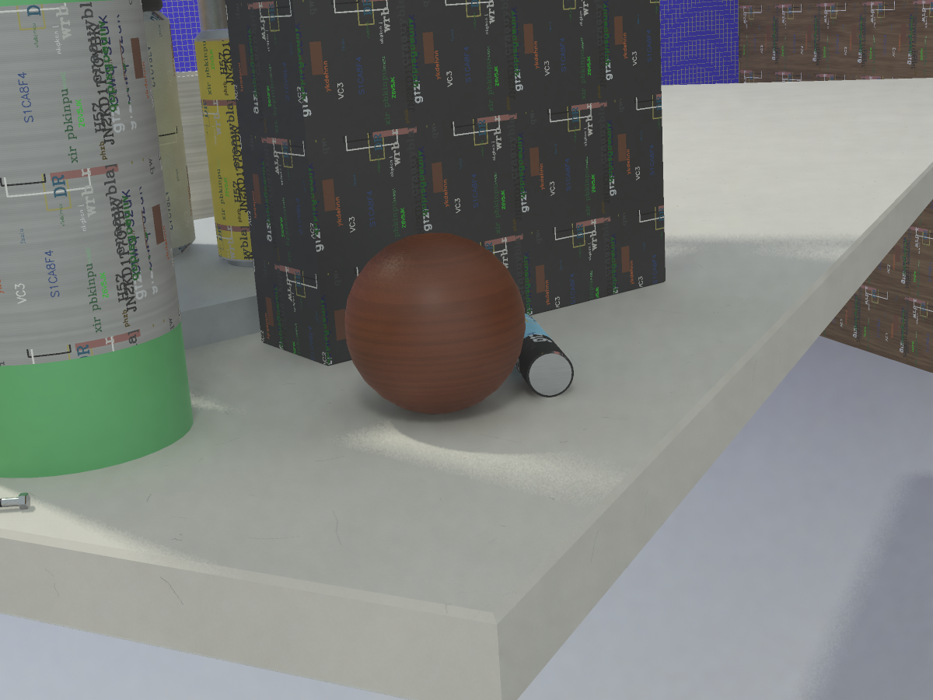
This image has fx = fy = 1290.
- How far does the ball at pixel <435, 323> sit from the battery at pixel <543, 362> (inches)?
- 2.4 inches
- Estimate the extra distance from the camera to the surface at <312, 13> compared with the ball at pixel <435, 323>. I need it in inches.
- 3.0 inches
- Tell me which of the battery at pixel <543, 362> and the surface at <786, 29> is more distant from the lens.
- The surface at <786, 29>
